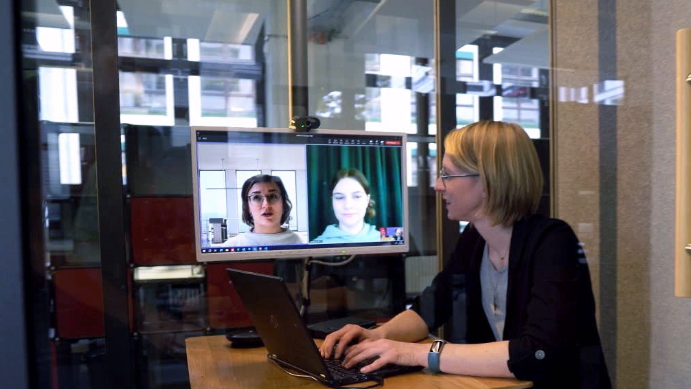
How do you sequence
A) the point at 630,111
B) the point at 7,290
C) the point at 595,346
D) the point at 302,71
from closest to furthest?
the point at 7,290 → the point at 595,346 → the point at 630,111 → the point at 302,71

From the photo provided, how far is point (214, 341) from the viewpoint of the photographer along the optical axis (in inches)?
63.5

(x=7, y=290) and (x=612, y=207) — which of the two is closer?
(x=7, y=290)

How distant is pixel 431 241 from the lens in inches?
81.6

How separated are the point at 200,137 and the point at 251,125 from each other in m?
0.36

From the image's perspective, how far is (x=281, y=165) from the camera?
171 cm

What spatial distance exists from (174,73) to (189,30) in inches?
6.2

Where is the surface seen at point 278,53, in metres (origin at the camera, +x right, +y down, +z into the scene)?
(-0.22, -0.48, 2.15)

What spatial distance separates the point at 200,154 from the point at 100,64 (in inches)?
13.0

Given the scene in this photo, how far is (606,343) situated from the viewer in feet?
5.41

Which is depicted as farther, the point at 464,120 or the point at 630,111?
the point at 464,120

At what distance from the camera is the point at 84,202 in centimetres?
117

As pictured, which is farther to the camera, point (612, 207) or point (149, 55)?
point (149, 55)

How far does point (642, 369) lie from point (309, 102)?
1341 millimetres

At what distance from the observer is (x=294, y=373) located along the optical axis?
123 centimetres

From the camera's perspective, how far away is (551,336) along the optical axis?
3.74 feet

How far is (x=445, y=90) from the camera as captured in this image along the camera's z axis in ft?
6.72

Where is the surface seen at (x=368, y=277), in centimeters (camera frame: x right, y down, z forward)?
(8, 29, 210)

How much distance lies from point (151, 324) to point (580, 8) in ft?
5.71

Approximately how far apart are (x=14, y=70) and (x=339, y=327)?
3.32 ft

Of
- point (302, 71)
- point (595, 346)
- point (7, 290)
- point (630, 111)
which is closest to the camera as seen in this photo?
point (7, 290)

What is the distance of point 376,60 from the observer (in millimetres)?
2180

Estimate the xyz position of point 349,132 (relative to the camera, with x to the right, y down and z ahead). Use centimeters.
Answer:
(2, -17, 175)
